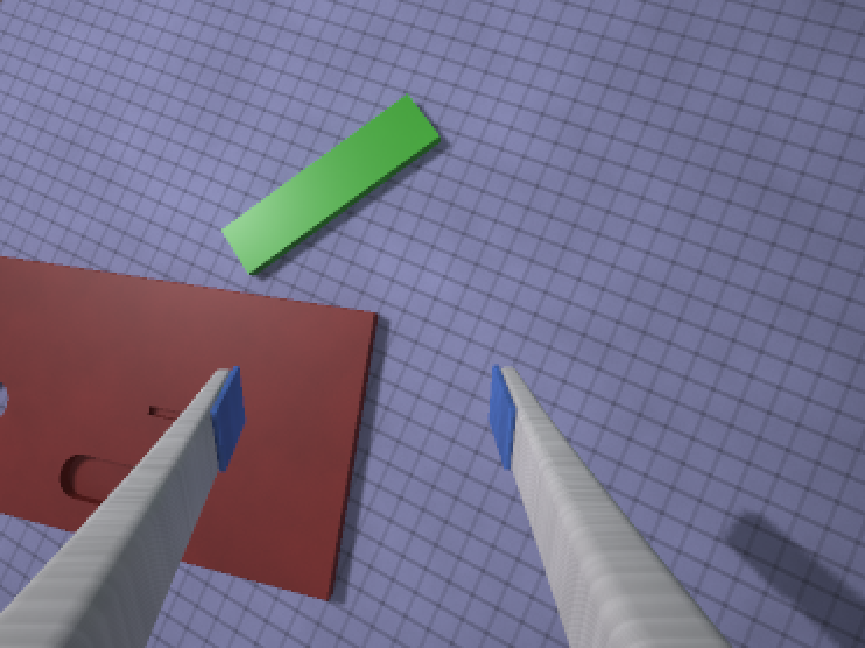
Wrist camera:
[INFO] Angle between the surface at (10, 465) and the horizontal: 0°
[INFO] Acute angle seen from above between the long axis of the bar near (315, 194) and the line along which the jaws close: 33°
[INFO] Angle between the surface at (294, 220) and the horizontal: 1°
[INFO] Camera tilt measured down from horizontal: 83°
